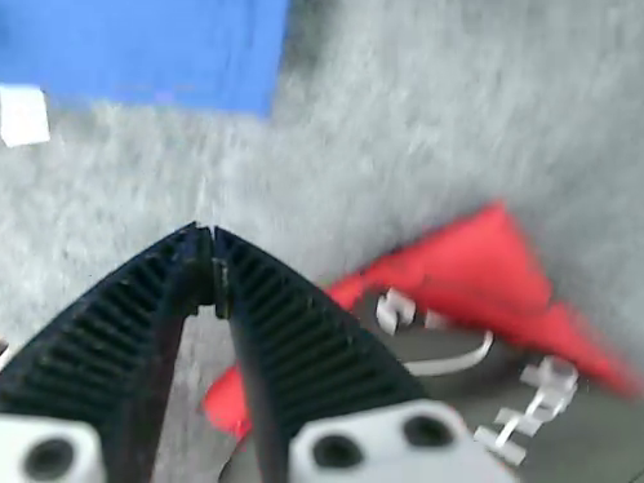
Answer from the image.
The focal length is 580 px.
width of the small white tag?

1.6 centimeters

